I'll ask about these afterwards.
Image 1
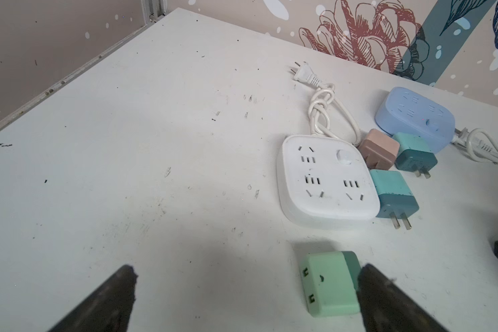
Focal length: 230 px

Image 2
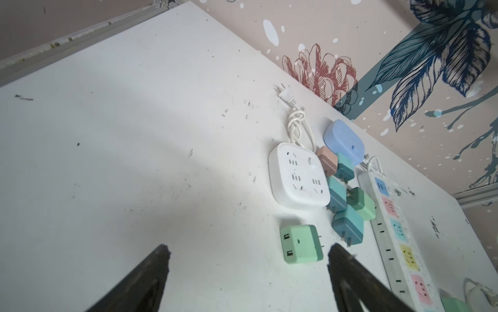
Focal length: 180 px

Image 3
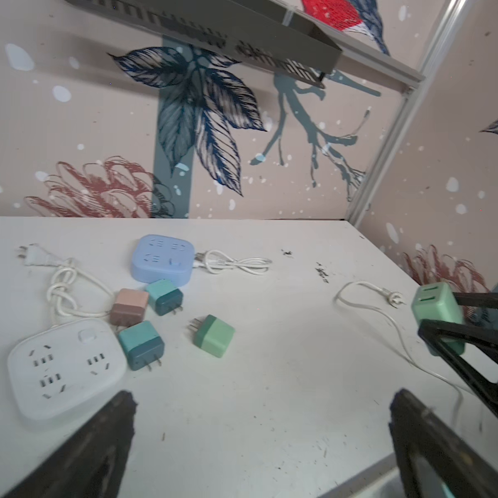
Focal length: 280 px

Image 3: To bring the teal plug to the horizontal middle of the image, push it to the right.
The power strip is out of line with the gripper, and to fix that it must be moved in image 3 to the right.
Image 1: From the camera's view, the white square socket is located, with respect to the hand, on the right.
